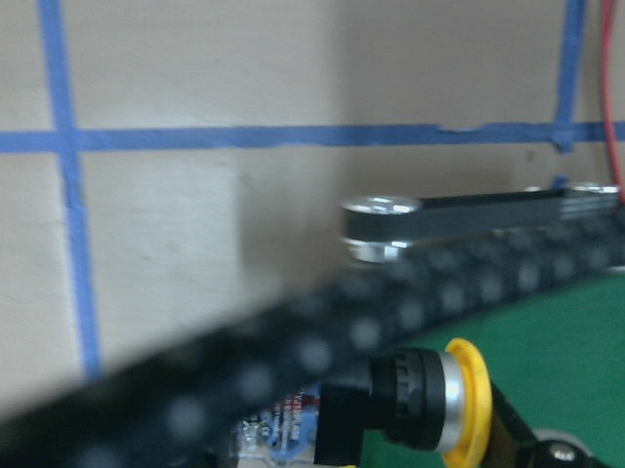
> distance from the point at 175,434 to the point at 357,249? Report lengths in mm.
86 mm
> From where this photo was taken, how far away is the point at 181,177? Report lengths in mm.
217 mm
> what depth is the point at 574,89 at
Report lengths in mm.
220 mm
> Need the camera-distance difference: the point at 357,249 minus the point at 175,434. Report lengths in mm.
57 mm
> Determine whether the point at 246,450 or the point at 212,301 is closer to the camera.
The point at 246,450
